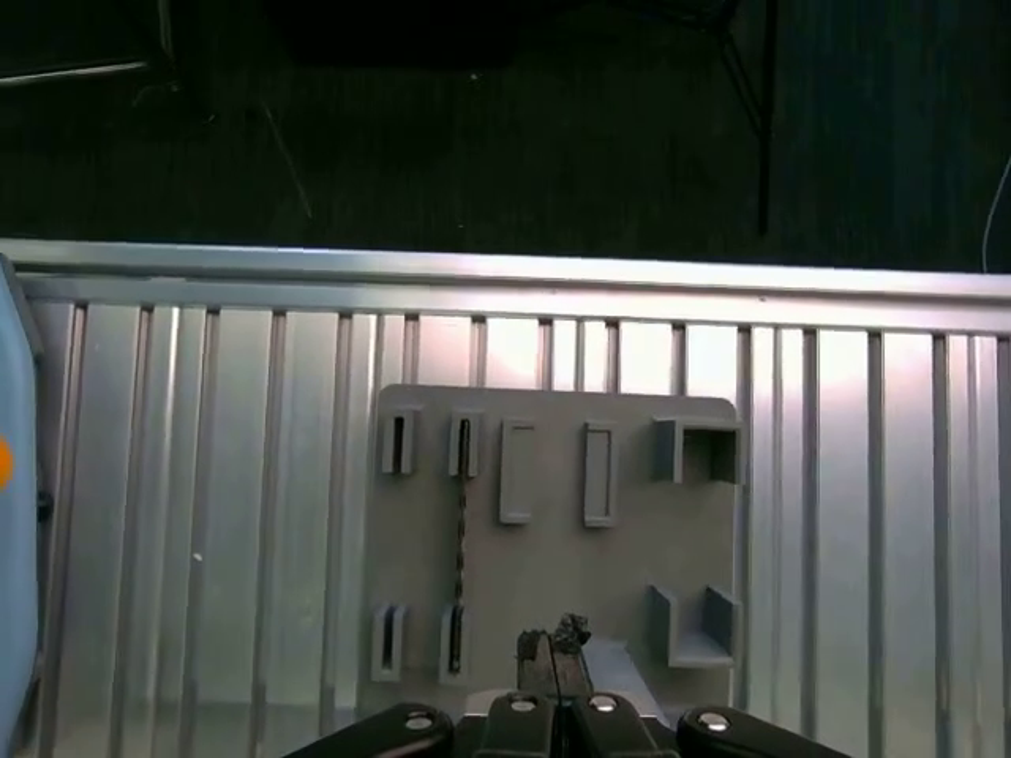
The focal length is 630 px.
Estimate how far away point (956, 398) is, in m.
0.37
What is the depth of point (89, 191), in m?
1.18
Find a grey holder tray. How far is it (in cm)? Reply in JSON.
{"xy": [597, 512], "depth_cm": 35.0}
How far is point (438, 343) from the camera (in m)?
0.37
